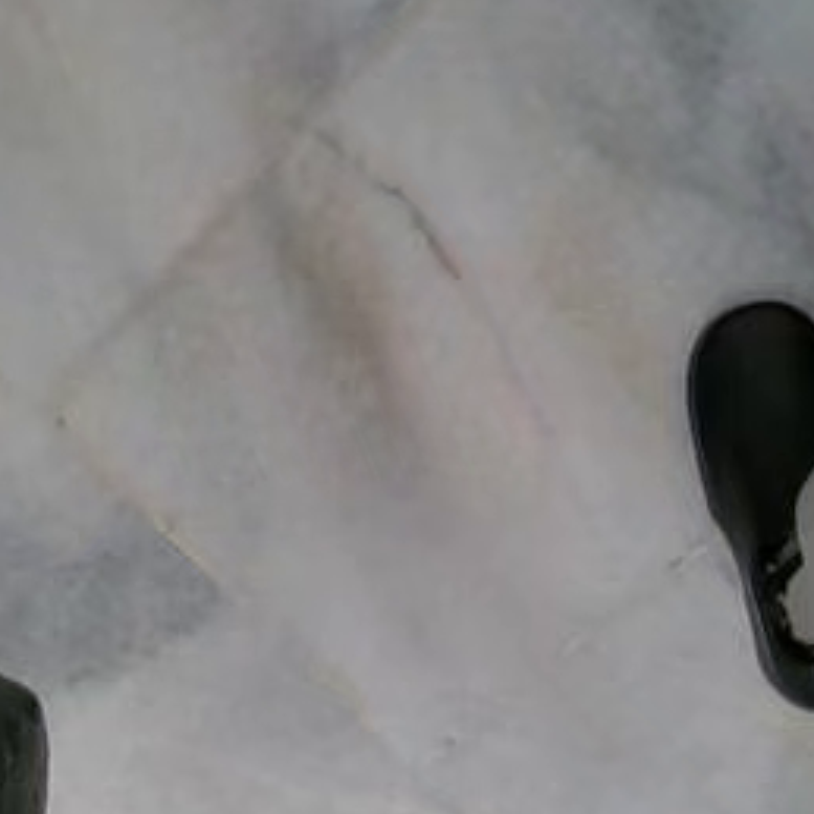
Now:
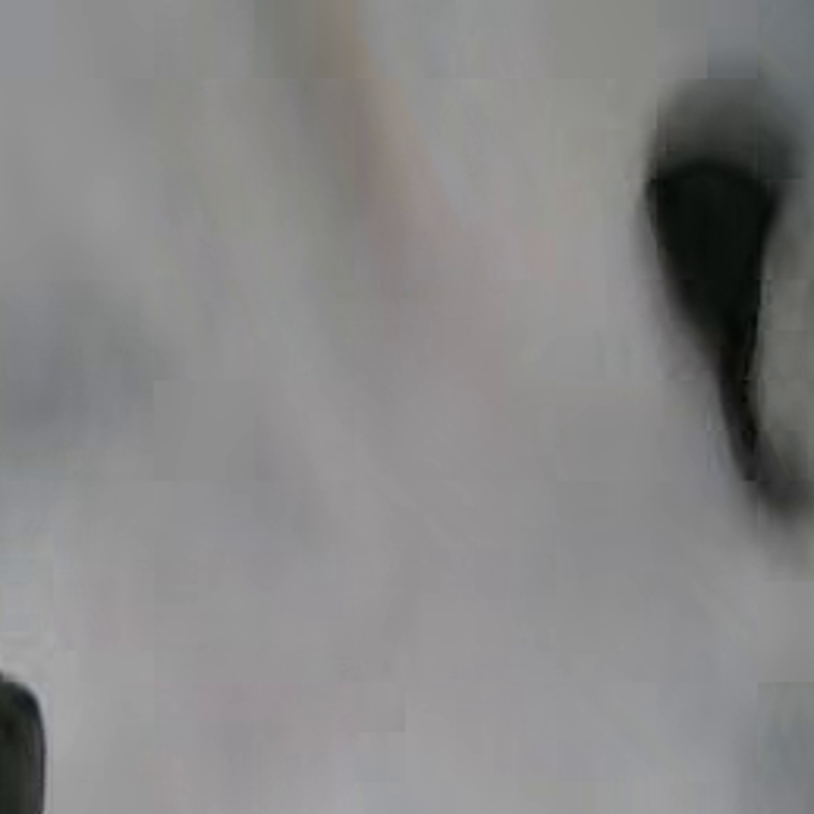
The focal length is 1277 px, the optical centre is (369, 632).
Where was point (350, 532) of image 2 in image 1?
[411, 722]
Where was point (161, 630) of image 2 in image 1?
[233, 810]
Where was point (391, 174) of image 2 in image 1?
[445, 396]
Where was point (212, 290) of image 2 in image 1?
[278, 502]
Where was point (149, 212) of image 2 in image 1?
[218, 431]
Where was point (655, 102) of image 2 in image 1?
[694, 330]
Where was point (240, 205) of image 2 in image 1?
[304, 425]
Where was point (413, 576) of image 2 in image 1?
[471, 763]
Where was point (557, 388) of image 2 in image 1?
[606, 590]
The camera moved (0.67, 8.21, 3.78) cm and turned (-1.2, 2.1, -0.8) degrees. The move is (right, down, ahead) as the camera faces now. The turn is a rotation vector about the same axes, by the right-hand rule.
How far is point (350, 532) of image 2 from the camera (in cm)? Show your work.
In image 1: (411, 722)
Lens distortion: small
With the camera's turn undone = (411, 722) rotated by (1.2, -2.1, 0.8) degrees = (363, 695)
Parallax in y = 695 − 532 = 163 px
Pixels from centre = 695 − 632 = 63 px
Depth = (focal length × move down − pixels from centre × move ahead) ÷ parallax = (1277 × 8.21 − 63 × 3.78) ÷ 163 = (10484.17 − 238.14) ÷ 163 = 10246.03 ÷ 163 = 62.9 cm
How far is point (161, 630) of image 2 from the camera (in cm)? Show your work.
In image 1: (233, 810)
Lens distortion: small
With the camera's turn undone = (233, 810) rotated by (1.2, -2.1, 0.8) degrees = (184, 781)
Parallax in y = 781 − 630 = 151 px
Pixels from centre = 781 − 632 = 149 px
Depth = (focal length × move down − pixels from centre × move ahead) ÷ parallax = (1277 × 8.21 − 149 × 3.78) ÷ 151 = (10484.17 − 563.22) ÷ 151 = 9920.95 ÷ 151 = 65.7 cm
